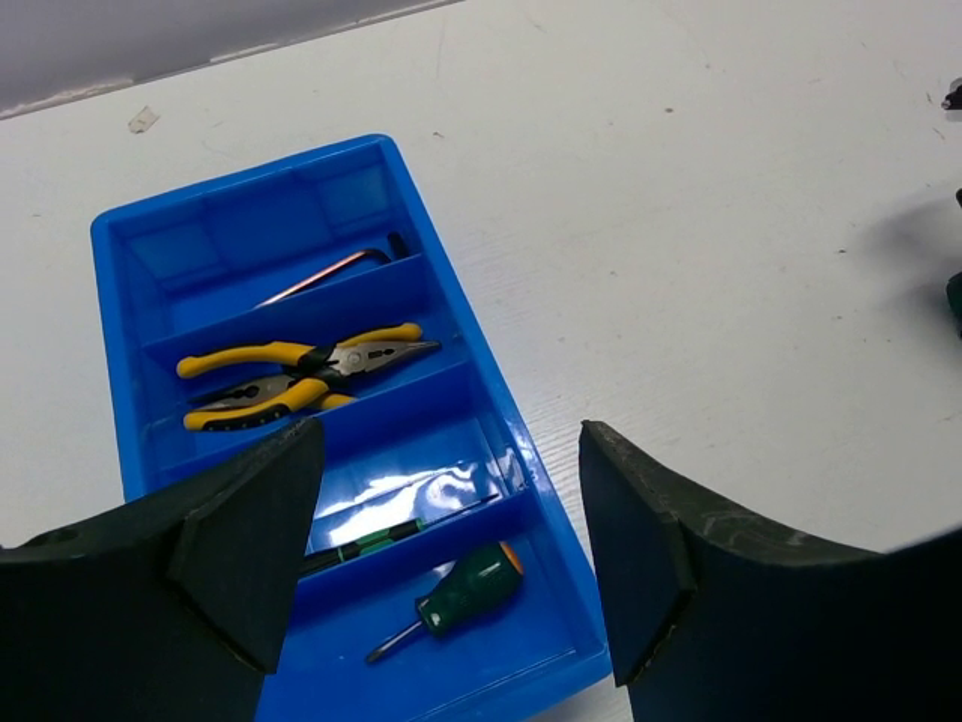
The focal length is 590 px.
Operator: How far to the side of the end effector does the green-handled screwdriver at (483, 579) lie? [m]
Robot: Right by 0.012 meters
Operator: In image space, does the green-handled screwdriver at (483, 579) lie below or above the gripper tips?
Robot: Below
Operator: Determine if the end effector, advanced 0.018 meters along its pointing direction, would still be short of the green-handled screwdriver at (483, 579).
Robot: Yes
